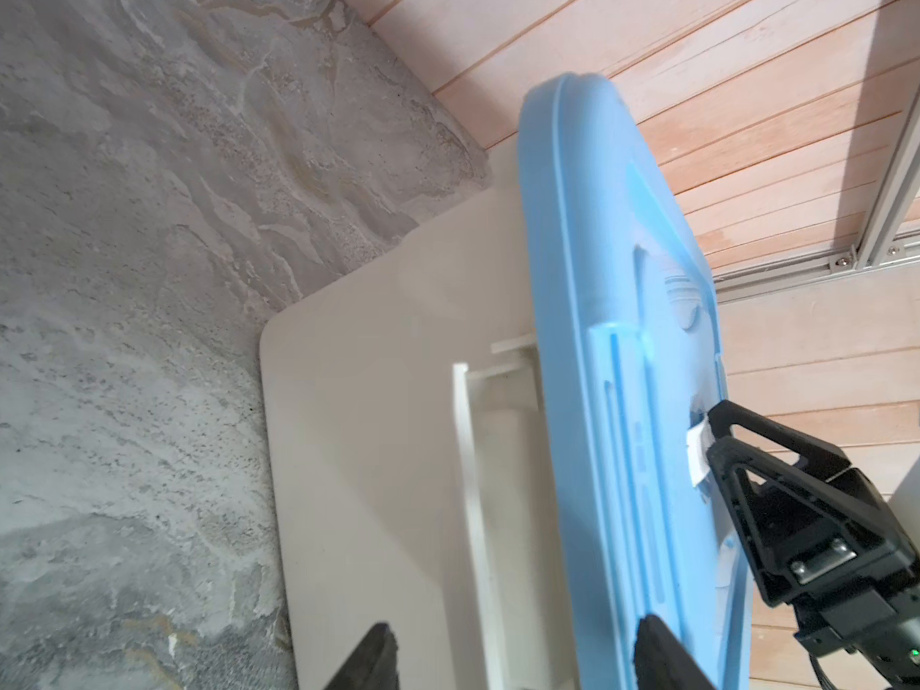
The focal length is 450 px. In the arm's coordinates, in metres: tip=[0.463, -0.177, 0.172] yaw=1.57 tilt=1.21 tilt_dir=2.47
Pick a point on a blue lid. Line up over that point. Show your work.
Blue lid: at (623, 284)
Where the gripper would land: (488, 644)
Error right in the picture ≈ 0.005 m
Error up in the picture ≈ 0.076 m
Picture right, in the arm's axes = (cos(yaw), sin(yaw)) = (cos(1.57), sin(1.57)) = (0.001, 1.000)
Picture up, in the arm's axes = (-sin(yaw), cos(yaw)) = (-1.000, 0.001)
Move = error right × picture right + error up × picture up = 0.005 × (0.001, 1.000) + 0.076 × (-1.000, 0.001) = (-0.076, 0.005) m
New position = tip + move = (0.463, -0.177) + (-0.076, 0.005) = (0.387, -0.172) m
Length of the move = √((-0.076)² + 0.005²) = 0.076 m
Lined up to begin with (within 0.02 m)? 0.076 ≥ 0.02, so no
